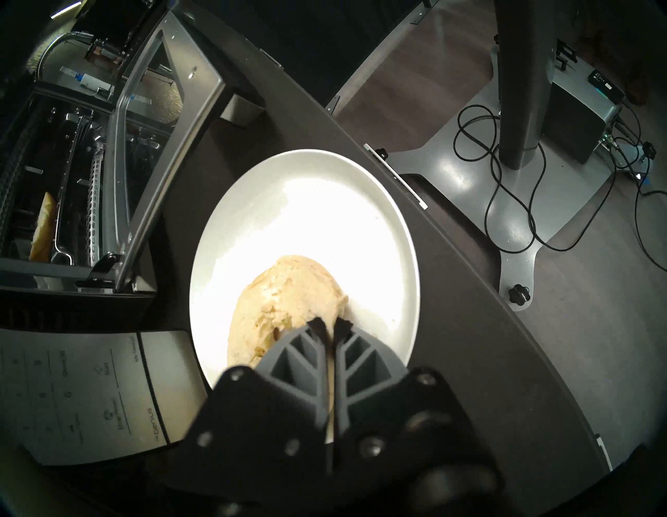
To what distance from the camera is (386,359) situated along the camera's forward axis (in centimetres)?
8.7

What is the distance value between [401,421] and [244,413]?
4.1 cm

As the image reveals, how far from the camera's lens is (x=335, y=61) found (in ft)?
3.653

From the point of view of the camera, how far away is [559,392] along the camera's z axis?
0.090 metres

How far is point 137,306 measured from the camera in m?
0.211

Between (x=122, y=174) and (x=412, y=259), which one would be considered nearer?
(x=412, y=259)

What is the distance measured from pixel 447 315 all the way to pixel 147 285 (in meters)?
0.239

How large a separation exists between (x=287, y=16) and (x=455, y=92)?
29.50 inches

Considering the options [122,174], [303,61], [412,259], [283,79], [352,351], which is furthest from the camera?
[303,61]

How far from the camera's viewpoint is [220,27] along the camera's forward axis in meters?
0.318

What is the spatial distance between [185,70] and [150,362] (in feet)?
0.691

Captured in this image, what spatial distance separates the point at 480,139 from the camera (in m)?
0.820

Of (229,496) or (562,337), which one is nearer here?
(229,496)

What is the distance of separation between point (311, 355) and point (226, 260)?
13.1 centimetres

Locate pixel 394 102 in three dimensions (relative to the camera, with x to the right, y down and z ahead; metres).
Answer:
(0.290, -0.707, 1.097)

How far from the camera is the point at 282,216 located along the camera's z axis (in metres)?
0.173

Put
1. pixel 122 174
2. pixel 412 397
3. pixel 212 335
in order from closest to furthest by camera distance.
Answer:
pixel 412 397, pixel 212 335, pixel 122 174

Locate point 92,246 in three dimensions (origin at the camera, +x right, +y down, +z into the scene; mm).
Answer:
(-289, -13, 262)

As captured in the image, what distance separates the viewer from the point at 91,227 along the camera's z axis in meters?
0.275

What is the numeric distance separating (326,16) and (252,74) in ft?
3.552

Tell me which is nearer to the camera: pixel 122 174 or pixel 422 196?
pixel 122 174

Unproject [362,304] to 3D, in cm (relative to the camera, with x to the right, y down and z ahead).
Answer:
(1.7, 2.6, 13.9)

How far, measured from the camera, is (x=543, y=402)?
0.093 m
